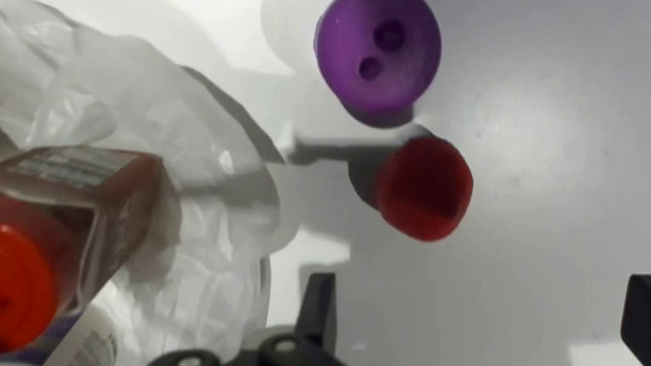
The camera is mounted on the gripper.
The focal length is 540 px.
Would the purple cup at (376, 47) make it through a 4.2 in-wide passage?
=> yes
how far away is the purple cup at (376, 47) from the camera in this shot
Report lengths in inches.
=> 7.4 in
